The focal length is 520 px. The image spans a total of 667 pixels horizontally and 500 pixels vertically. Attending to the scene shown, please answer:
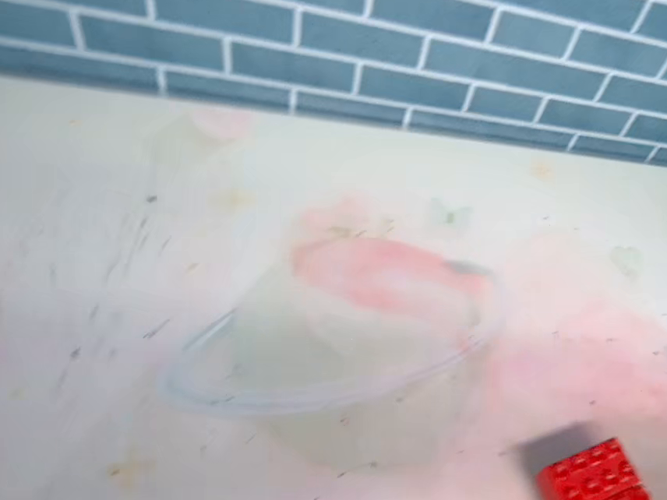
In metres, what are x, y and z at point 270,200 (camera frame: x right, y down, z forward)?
(-0.047, -0.038, 0.473)

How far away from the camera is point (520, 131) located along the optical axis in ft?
1.941

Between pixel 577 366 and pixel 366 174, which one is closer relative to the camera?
pixel 577 366

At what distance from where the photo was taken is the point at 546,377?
39.0 cm

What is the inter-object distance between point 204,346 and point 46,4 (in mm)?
322

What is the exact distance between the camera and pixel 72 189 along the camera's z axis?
1.507ft

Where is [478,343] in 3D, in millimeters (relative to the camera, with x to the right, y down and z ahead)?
(116, 71, 404)

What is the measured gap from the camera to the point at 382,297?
42.2cm

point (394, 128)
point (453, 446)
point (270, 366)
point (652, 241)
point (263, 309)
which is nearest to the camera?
point (453, 446)

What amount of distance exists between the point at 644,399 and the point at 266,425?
295 mm

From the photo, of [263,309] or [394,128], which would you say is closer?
[263,309]

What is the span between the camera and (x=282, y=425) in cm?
35.6

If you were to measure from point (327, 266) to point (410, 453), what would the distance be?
15.4 centimetres

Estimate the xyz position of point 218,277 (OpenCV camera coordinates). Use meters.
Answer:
(-0.079, 0.020, 0.422)

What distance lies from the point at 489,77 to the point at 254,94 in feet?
0.798

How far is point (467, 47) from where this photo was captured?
0.520 m

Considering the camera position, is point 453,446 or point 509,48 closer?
point 453,446

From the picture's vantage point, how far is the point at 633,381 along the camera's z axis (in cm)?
39.3

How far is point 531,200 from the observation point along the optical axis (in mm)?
510

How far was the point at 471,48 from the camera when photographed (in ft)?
1.706

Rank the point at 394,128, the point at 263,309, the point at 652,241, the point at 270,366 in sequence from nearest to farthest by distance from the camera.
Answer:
the point at 270,366
the point at 263,309
the point at 652,241
the point at 394,128

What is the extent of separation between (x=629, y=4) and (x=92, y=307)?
1.719ft

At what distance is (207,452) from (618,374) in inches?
12.35
